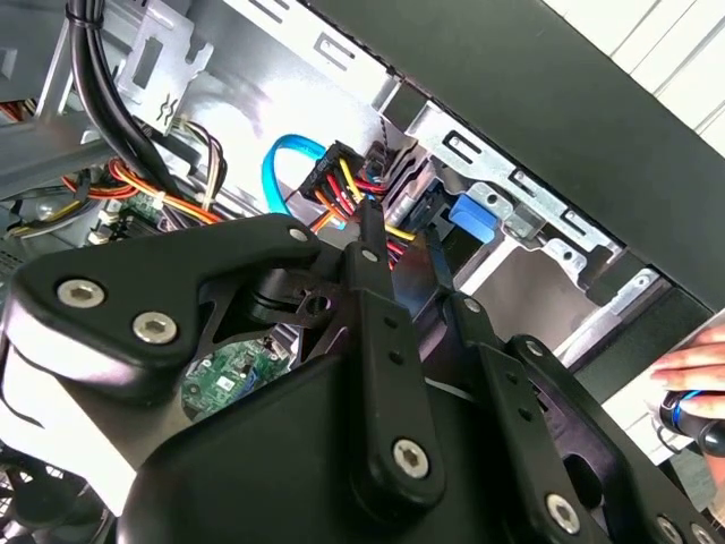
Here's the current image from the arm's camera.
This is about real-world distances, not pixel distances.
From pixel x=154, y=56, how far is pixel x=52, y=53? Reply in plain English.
About 6.8 centimetres apart.
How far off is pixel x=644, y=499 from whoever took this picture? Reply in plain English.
Maybe 8.0 centimetres.
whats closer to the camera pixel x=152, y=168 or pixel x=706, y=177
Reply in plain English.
Pixel x=706, y=177 is the nearer one.
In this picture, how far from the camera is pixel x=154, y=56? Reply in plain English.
The camera is 23.2 centimetres from pixel x=154, y=56.
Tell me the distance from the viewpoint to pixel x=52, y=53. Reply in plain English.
Pixel x=52, y=53 sits about 24.9 centimetres away.
